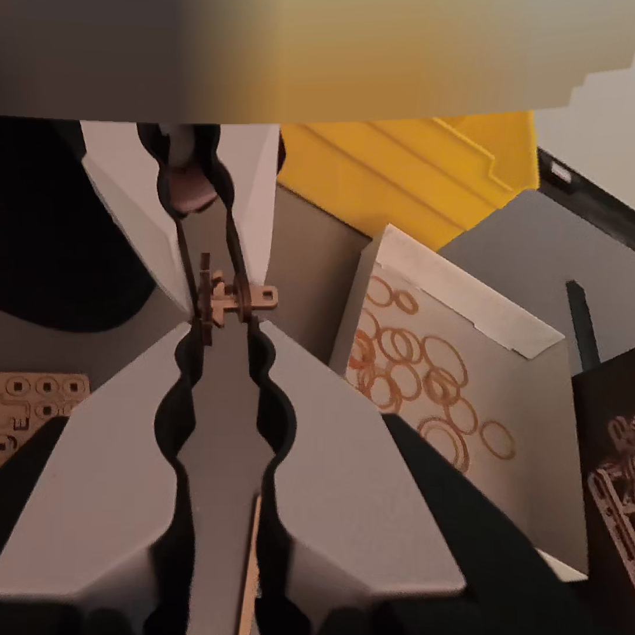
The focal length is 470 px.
(1) distance from the surface at column 346, row 426 to the assembly at column 233, row 298?
(1) 4 cm
(2) 6 cm
Solution: (2) 6 cm
(2) Camera distance of the surface at column 271, row 197?
(1) 70 cm
(2) 8 cm
(3) 34 cm
(4) 16 cm
Solution: (4) 16 cm
(3) For this image, determine the depth of the assembly at column 233, row 298.
(1) 25 cm
(2) 43 cm
(3) 14 cm
Solution: (3) 14 cm
(4) Compared with the surface at column 584, row 278, is the surface at column 175, row 151 farther from the camera?
(1) Yes
(2) No
Solution: (2) No
(5) If I drew a straight line from the surface at column 271, row 197 to the surface at column 175, row 151, how long would it be?
(1) 14 cm
(2) 26 cm
(3) 4 cm
(4) 8 cm
Solution: (4) 8 cm
(6) Looking at this photo, what's the depth of the surface at column 572, row 234?
(1) 43 cm
(2) 31 cm
(3) 22 cm
(4) 61 cm
Solution: (4) 61 cm
